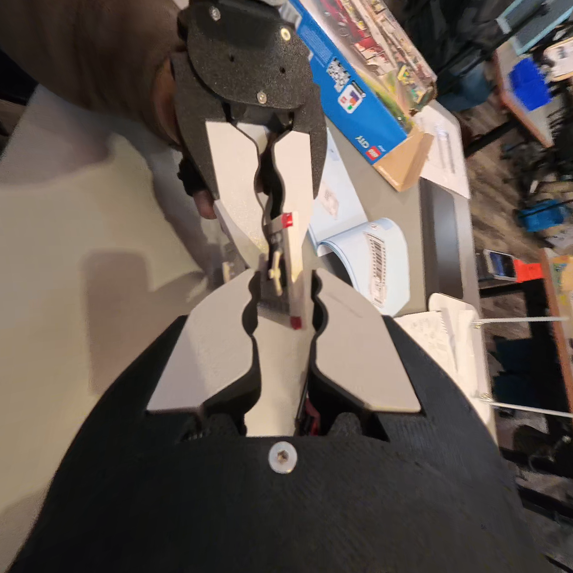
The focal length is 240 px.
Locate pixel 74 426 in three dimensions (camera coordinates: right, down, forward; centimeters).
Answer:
(-16.8, 11.2, 19.6)

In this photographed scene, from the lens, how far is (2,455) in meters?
0.175

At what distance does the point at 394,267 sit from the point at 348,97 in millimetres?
273

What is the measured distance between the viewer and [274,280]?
0.138 m

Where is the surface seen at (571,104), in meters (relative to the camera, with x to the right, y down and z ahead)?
(3.751, -2.388, 3.202)

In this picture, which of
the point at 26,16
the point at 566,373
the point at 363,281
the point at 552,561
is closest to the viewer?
the point at 26,16

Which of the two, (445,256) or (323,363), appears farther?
(445,256)

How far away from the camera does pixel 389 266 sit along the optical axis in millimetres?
357

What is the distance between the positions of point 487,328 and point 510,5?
2.170 metres

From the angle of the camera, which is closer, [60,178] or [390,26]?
[60,178]

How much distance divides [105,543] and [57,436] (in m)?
0.224

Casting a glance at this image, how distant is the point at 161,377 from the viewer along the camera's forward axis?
7.1 centimetres

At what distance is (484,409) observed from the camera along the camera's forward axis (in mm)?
452

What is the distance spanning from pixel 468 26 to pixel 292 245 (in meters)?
2.316

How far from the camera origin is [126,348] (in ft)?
0.730

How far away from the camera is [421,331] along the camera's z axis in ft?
1.320

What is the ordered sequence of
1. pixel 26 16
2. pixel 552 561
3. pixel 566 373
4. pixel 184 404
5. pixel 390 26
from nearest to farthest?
pixel 184 404, pixel 26 16, pixel 390 26, pixel 566 373, pixel 552 561

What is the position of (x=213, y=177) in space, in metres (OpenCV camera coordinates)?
(-0.040, -0.060, 0.135)

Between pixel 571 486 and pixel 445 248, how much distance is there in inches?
138.76

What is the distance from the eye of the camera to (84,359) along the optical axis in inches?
8.16

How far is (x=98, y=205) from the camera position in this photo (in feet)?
0.774

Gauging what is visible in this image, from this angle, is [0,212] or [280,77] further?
[0,212]

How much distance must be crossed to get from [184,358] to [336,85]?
45.8 cm
